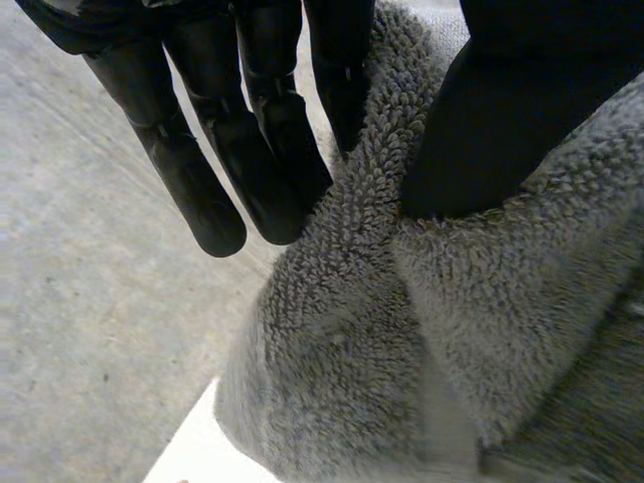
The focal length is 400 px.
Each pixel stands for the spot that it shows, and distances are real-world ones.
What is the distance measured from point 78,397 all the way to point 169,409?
0.094m

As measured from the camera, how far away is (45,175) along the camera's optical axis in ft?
1.428

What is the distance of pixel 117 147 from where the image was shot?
47.3 cm

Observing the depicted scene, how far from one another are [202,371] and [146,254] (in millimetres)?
156

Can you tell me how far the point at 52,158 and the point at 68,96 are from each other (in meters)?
0.079

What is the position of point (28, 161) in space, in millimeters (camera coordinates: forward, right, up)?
(430, -324, 92)

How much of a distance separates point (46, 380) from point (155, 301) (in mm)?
130

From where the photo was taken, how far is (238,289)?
0.510 m

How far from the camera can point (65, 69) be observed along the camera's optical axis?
0.462 metres

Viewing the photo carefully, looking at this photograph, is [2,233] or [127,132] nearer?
[2,233]

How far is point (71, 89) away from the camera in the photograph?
46.1cm

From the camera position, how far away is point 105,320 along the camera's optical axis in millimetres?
438

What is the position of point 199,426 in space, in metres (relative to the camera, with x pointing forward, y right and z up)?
(0.390, -0.122, -0.180)

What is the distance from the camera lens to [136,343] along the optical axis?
447 mm

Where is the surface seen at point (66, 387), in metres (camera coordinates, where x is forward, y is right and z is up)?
(0.412, -0.269, -0.151)

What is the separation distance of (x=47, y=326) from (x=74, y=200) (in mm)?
140

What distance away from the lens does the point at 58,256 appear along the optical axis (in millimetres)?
428

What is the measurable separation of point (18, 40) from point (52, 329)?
329 mm

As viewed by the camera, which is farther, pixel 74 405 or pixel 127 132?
pixel 127 132

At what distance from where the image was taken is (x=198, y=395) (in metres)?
0.467
